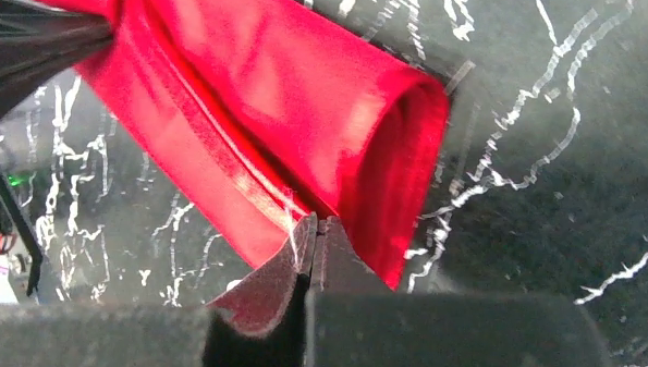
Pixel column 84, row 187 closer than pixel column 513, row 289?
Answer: No.
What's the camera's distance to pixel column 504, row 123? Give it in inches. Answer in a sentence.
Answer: The depth is 5.3 inches.
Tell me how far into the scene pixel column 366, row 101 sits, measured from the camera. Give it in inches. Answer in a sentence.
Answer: I'd estimate 5.3 inches.
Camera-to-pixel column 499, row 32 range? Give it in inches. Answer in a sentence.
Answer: Pixel column 499, row 32 sits about 5.1 inches away.
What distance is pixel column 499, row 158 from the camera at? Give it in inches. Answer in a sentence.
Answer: Its depth is about 5.4 inches.
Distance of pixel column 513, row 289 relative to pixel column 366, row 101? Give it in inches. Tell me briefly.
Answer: approx 2.9 inches
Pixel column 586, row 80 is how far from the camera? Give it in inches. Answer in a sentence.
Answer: That's 4.6 inches.
